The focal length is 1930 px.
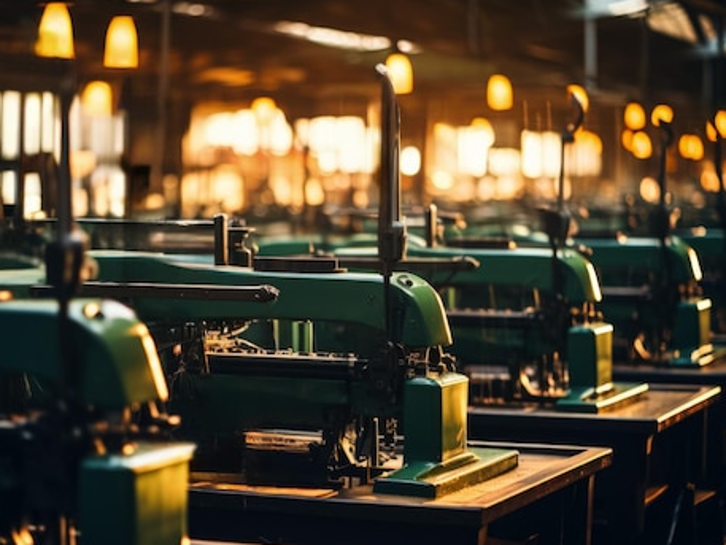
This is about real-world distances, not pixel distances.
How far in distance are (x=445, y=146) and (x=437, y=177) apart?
1.26 metres

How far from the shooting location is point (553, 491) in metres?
4.51

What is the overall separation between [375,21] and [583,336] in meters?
10.1

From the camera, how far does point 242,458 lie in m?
4.49

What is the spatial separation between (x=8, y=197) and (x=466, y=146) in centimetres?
705

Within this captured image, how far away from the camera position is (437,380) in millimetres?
4267

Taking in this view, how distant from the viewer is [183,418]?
14.8ft

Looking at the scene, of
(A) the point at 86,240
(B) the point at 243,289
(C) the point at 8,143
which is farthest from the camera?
(C) the point at 8,143

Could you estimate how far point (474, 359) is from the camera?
6.07m

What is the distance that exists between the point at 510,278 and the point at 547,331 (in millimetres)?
221

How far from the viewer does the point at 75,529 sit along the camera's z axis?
3.20m

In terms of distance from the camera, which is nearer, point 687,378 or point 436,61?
point 687,378

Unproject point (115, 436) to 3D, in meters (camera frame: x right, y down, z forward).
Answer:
(-0.38, 0.25, 2.95)

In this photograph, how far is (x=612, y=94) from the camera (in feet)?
60.0

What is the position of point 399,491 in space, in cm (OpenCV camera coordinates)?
(8, 47, 415)

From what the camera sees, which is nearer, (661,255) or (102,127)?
(661,255)

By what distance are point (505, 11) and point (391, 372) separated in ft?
44.1

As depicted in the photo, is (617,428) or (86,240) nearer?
(86,240)

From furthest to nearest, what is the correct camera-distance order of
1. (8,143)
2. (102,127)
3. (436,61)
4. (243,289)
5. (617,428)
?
(436,61), (102,127), (8,143), (617,428), (243,289)

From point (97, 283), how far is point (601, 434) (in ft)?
5.82

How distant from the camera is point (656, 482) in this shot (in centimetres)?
595

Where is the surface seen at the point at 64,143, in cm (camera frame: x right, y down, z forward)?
(-47, -20, 305)

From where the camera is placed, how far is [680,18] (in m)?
21.7
